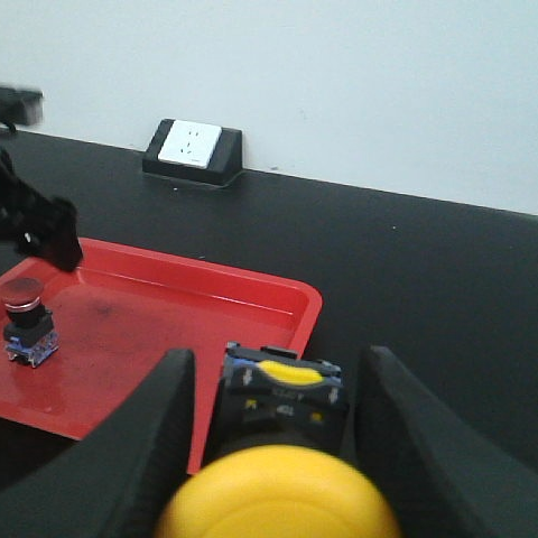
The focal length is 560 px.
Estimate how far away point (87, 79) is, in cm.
98.5
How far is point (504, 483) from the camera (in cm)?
7.2
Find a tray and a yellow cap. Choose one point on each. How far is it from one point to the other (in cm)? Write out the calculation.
Tray: at (133, 303), depth ≈ 60.7 cm
Yellow cap: at (278, 490), depth ≈ 8.2 cm
Offset in the image plane ≈ 15.7 cm
Depth offset = 60.7 − 8.2 = 52.5 cm
Distance = √(offset in the image plane² + depth offset²) = √(15.7² + 52.5²) = 54.8 cm
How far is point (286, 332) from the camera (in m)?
0.58
